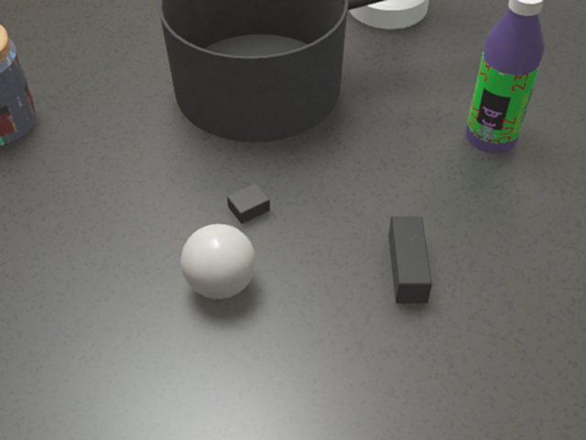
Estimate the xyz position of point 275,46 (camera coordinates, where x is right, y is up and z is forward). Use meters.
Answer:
(-0.022, 0.213, 0.944)

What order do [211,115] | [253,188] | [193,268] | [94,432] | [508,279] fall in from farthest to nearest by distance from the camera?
1. [211,115]
2. [253,188]
3. [508,279]
4. [193,268]
5. [94,432]

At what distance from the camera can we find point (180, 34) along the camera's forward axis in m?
0.89

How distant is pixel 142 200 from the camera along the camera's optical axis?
2.571 ft

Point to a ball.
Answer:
[218,261]

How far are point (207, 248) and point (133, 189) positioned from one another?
0.564 feet

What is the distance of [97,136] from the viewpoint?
84.6 centimetres

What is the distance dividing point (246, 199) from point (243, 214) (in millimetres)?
17

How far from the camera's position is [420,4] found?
957 millimetres

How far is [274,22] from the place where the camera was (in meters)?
0.95

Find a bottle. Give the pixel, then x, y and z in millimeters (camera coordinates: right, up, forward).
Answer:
(506,78), at (208, 138, 751)

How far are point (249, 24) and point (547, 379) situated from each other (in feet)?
1.80

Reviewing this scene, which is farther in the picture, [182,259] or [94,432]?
[182,259]

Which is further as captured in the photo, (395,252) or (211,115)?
(211,115)

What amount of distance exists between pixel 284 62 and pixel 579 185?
1.077ft

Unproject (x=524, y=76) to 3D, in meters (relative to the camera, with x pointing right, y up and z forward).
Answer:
(0.225, 0.139, 0.749)

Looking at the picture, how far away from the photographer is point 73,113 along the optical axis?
871mm

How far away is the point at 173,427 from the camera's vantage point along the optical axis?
0.62m

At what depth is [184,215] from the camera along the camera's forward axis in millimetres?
770
